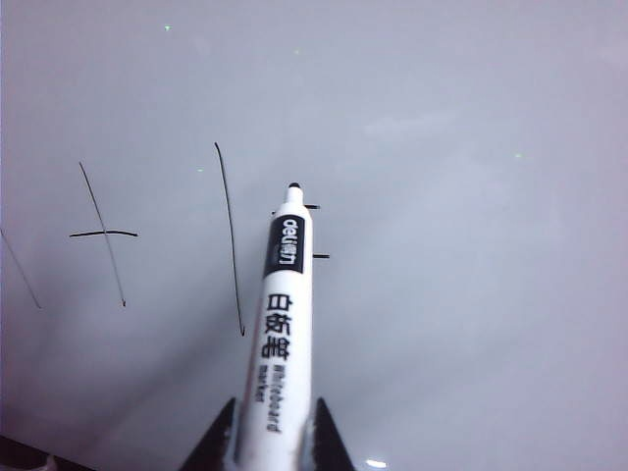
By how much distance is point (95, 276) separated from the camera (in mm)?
315

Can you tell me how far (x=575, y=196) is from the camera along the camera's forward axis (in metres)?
0.178

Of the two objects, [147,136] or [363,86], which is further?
[147,136]

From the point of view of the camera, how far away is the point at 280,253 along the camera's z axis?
129 mm

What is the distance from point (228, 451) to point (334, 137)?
148mm

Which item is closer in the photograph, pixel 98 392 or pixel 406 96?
pixel 406 96

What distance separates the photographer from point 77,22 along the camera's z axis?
0.225 meters

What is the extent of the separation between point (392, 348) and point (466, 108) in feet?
0.442

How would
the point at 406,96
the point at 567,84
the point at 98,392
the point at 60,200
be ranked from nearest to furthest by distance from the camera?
the point at 567,84 → the point at 406,96 → the point at 60,200 → the point at 98,392

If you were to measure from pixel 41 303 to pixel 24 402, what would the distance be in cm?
17.7

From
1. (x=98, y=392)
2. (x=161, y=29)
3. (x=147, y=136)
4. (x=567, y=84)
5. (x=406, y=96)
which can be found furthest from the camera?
(x=98, y=392)

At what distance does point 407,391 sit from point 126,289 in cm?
19.8

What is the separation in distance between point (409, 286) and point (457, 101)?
0.092m

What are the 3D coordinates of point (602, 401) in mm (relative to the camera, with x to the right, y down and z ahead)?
(137, 81, 216)

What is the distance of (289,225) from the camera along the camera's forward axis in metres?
0.138

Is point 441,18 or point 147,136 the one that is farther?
point 147,136

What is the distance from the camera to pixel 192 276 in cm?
27.9

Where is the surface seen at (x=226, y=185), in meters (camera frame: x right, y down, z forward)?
(-0.050, -0.026, 0.238)

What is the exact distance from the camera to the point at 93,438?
1.431 ft

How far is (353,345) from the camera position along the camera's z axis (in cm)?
25.8

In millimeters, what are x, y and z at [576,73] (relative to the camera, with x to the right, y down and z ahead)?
(91, -57, 159)

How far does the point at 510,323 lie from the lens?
0.703ft

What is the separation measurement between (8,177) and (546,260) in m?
0.326
